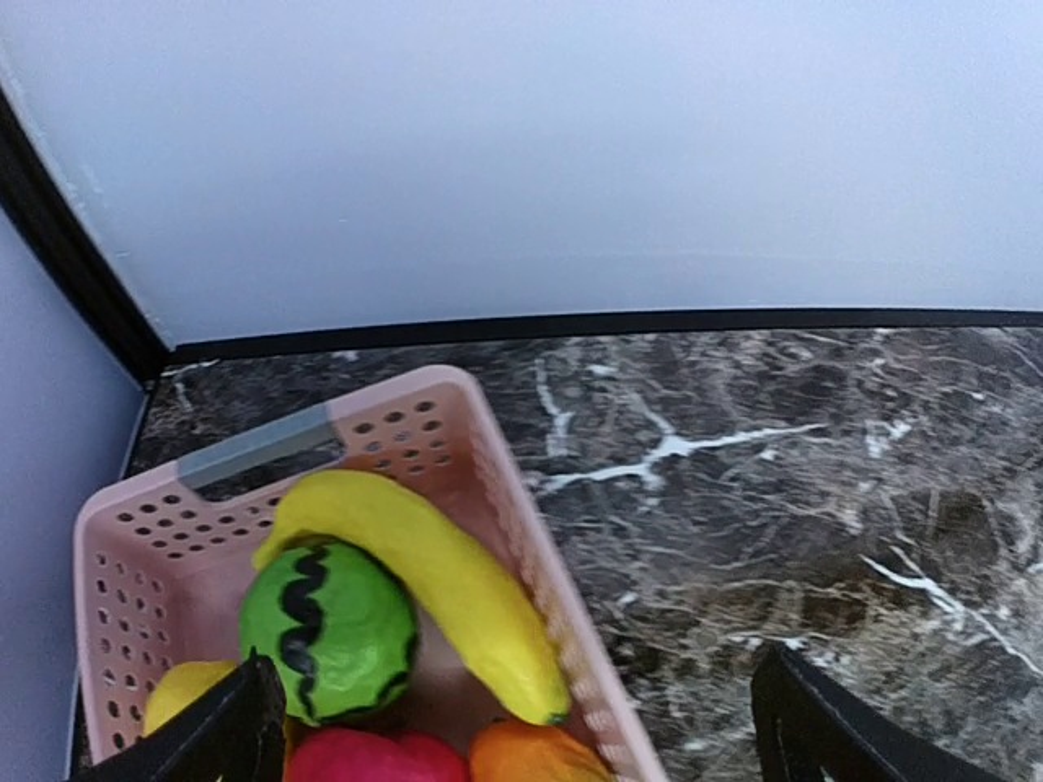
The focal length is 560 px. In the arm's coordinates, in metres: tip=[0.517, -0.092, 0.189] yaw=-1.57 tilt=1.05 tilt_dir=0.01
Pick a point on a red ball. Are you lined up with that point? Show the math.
Red ball: pixel (338, 753)
Going straight down, the gripper lands at: (527, 721)
Gap right in the image ~ -0.070 m
Gap up in the image ~ -0.017 m
Image right, in the arm's axes = (cos(yaw), sin(yaw)) = (cos(-1.57), sin(-1.57)) = (0.001, -1.000)
Image up, in the arm's axes = (-sin(yaw), cos(yaw)) = (1.000, 0.001)
Move = gap right * image right + gap up * image up = -0.070 * (0.001, -1.000) + (-0.017) * (1.000, 0.001) = (-0.017, 0.070) m
New position = tip + move = (0.517, -0.092) + (-0.017, 0.070) = (0.500, -0.022) m
Distance to move = sqrt((-0.017)**2 + 0.070**2) = 0.072 m
Lined up (within 0.02 m)? 0.072 >= 0.02, so no
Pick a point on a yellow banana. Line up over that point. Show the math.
Yellow banana: pixel (473, 598)
Going straight down, the gripper lands at: (527, 721)
Gap right in the image ~ -0.020 m
Gap up in the image ~ 0.047 m
Image right, in the arm's axes = (cos(yaw), sin(yaw)) = (cos(-1.57), sin(-1.57)) = (0.001, -1.000)
Image up, in the arm's axes = (-sin(yaw), cos(yaw)) = (1.000, 0.001)
Move = gap right * image right + gap up * image up = -0.020 * (0.001, -1.000) + 0.047 * (1.000, 0.001) = (0.047, 0.020) m
New position = tip + move = (0.517, -0.092) + (0.047, 0.020) = (0.564, -0.072) m
Distance to move = sqrt(0.047**2 + 0.020**2) = 0.051 m
Lined up before moving (within 0.02 m)? 0.051 >= 0.02, so no
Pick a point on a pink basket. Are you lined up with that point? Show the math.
Pink basket: pixel (165, 574)
Going straight down, the gripper lands at: (527, 721)
Gap right in the image ~ -0.203 m
Gap up in the image ~ 0.064 m
Image right, in the arm's axes = (cos(yaw), sin(yaw)) = (cos(-1.57), sin(-1.57)) = (0.001, -1.000)
Image up, in the arm's axes = (-sin(yaw), cos(yaw)) = (1.000, 0.001)
Move = gap right * image right + gap up * image up = -0.203 * (0.001, -1.000) + 0.064 * (1.000, 0.001) = (0.064, 0.203) m
New position = tip + move = (0.517, -0.092) + (0.064, 0.203) = (0.581, 0.111) m
Distance to move = sqrt(0.064**2 + 0.203**2) = 0.213 m
Lined up (within 0.02 m)? 0.213 >= 0.02, so no
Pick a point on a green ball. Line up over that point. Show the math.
Green ball: pixel (328, 611)
Going straight down, the gripper lands at: (527, 721)
Gap right in the image ~ -0.075 m
Gap up in the image ~ 0.038 m
Image right, in the arm's axes = (cos(yaw), sin(yaw)) = (cos(-1.57), sin(-1.57)) = (0.001, -1.000)
Image up, in the arm's axes = (-sin(yaw), cos(yaw)) = (1.000, 0.001)
Move = gap right * image right + gap up * image up = -0.075 * (0.001, -1.000) + 0.038 * (1.000, 0.001) = (0.038, 0.075) m
New position = tip + move = (0.517, -0.092) + (0.038, 0.075) = (0.555, -0.017) m
Distance to move = sqrt(0.038**2 + 0.075**2) = 0.084 m
Lined up before moving (within 0.02 m)? 0.084 >= 0.02, so no
